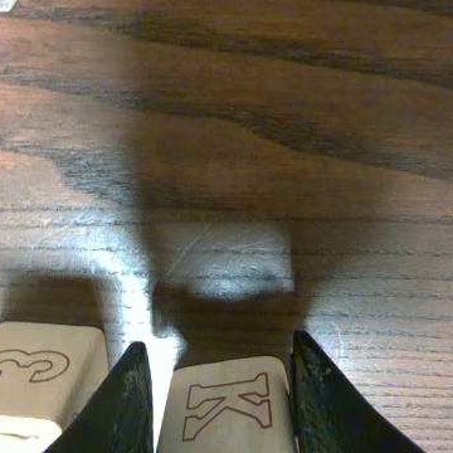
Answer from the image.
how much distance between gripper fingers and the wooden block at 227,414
1.3 centimeters.
